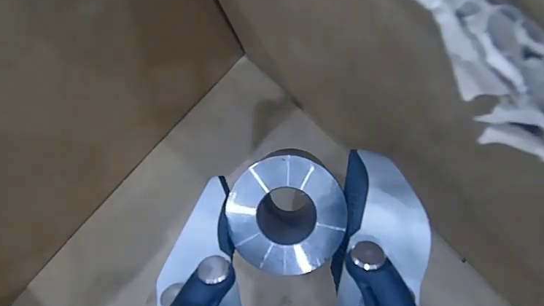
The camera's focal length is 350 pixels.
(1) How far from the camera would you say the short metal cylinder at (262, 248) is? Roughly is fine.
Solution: About 11 cm.
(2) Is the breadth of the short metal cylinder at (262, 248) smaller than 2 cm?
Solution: no
